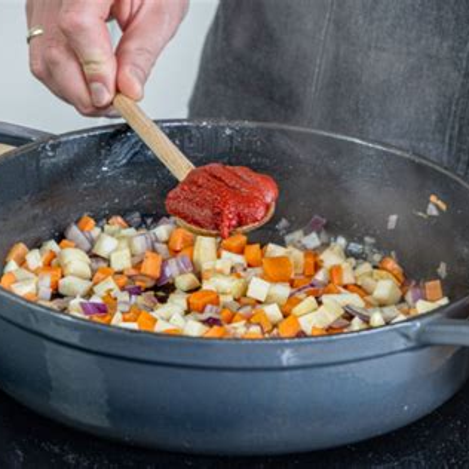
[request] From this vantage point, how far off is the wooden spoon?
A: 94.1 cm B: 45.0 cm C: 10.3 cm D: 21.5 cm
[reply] A
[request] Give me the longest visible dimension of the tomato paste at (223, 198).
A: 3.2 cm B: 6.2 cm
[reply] B
